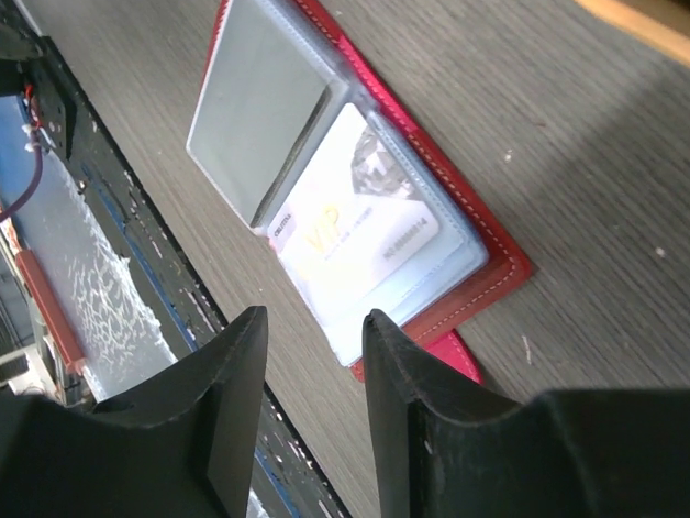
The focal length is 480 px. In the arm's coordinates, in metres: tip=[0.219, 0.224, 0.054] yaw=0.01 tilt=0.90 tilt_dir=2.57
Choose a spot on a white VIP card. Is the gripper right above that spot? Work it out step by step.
White VIP card: pixel (355, 221)
Spot straight below the gripper: (388, 279)
Error right in the picture ≈ -0.017 m
Error up in the picture ≈ 0.018 m
Picture right, in the arm's axes = (cos(yaw), sin(yaw)) = (cos(0.01), sin(0.01)) = (1.000, 0.010)
Picture up, in the arm's axes = (-sin(yaw), cos(yaw)) = (-0.010, 1.000)
Move = error right × picture right + error up × picture up = -0.017 × (1.000, 0.010) + 0.018 × (-0.010, 1.000) = (-0.017, 0.018) m
Target = tip + move = (0.219, 0.224) + (-0.017, 0.018) = (0.202, 0.242) m
Distance to move = √((-0.017)² + 0.018²) = 0.025 m
Lined up (within 0.02 m)? 0.025 ≥ 0.02, so no
